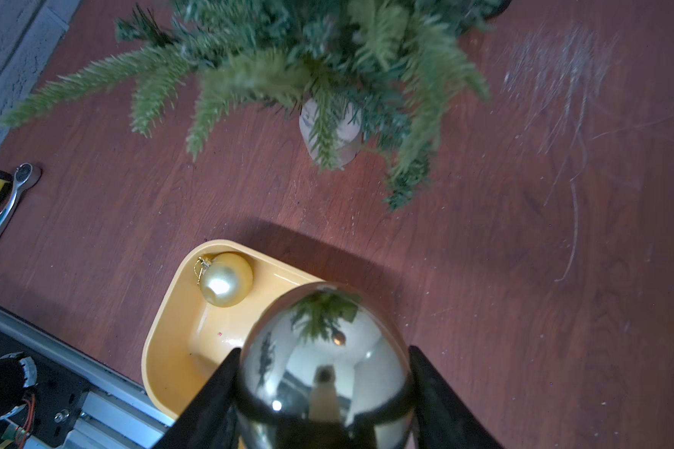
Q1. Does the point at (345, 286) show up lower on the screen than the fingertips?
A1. No.

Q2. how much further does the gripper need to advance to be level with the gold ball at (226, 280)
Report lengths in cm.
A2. 15.7 centimeters.

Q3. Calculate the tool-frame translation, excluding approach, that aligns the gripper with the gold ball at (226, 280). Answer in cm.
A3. 11.0 centimeters to the left, 9.3 centimeters down.

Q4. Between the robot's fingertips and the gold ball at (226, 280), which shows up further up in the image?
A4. The gold ball at (226, 280).

